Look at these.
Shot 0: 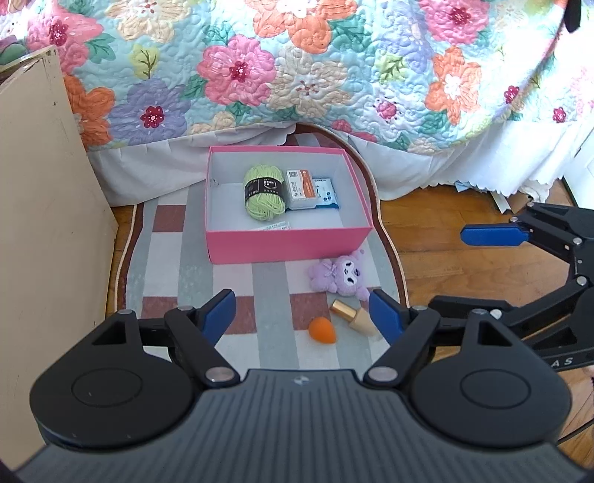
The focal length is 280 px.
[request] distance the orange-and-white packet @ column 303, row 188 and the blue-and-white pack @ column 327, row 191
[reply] 6.9 centimeters.
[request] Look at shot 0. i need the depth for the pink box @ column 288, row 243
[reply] 45.4 centimeters.
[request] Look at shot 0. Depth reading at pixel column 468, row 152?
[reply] 63.2 centimeters.
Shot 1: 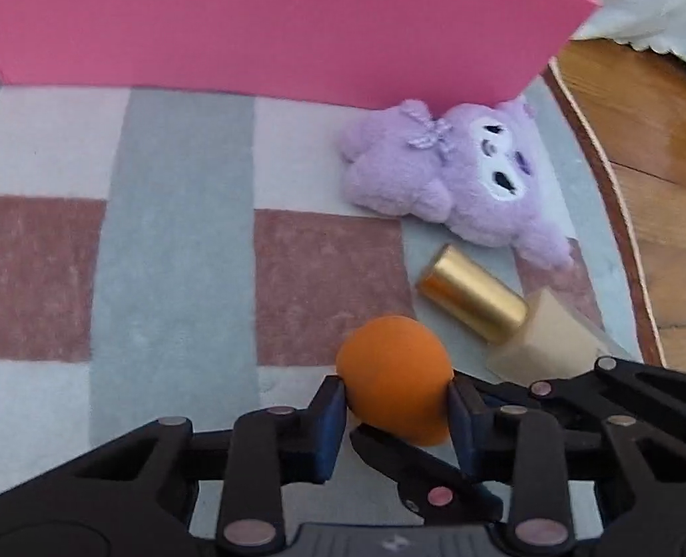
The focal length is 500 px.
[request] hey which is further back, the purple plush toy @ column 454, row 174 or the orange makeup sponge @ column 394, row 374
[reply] The purple plush toy.
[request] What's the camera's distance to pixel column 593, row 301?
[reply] 24.8 centimeters.
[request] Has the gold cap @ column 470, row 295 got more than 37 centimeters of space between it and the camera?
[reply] No.
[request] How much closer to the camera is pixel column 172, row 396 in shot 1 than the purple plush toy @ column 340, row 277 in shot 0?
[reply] 31.4 centimeters.
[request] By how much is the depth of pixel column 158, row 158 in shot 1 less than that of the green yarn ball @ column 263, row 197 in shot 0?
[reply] 30.0 centimeters.
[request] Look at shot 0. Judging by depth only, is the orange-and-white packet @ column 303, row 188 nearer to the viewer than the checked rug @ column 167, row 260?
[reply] No.
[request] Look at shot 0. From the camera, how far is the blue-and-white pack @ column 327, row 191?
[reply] 59.8 centimeters.
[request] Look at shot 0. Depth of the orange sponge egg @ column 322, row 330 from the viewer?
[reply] 41.7 centimeters.
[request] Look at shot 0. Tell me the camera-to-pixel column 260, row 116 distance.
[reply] 52.9 centimeters.
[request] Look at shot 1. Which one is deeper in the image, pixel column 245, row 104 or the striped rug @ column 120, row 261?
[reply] Pixel column 245, row 104.
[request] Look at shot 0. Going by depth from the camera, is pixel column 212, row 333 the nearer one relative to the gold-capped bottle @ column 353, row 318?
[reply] Yes.
